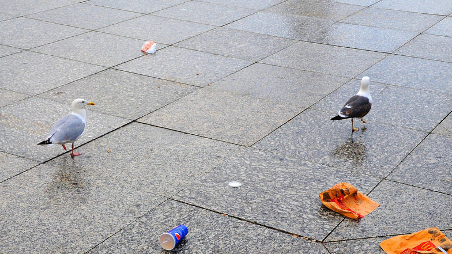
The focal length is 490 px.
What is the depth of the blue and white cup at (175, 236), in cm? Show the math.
Endpoints: (161, 247), (184, 224)
Physical size ≈ 26.1 cm
Apparent size = √((184 − 161)² + (247 − 224)²) = 33 px
Depth = focal length × physical size ÷ apparent size = 490 × 26.1 ÷ 33 = 387.5 cm
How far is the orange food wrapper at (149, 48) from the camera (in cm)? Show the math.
Endpoints: (141, 48), (156, 48)
Physical size ≈ 26.0 cm
Apparent size = 156 − 141 = 15 px
Depth = focal length × physical size ÷ apparent size = 490 × 26.0 ÷ 15 = 849.3 cm
